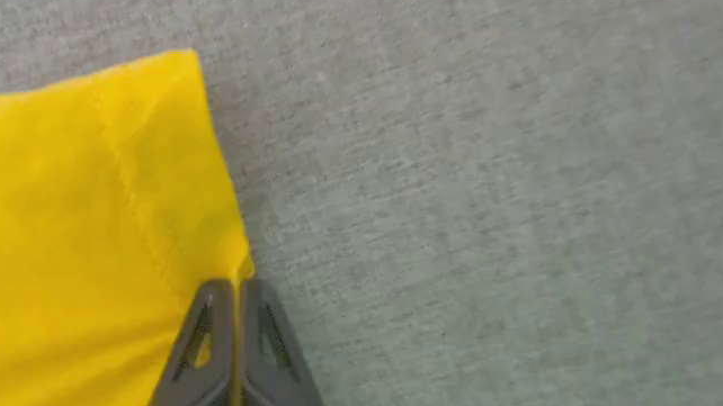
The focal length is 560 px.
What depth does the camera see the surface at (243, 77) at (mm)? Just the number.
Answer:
106
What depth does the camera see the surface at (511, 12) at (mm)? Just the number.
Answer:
114
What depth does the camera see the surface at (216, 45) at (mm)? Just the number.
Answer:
107
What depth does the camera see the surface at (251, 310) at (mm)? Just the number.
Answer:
87
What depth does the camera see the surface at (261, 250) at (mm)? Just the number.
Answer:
101
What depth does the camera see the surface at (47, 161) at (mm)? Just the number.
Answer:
90
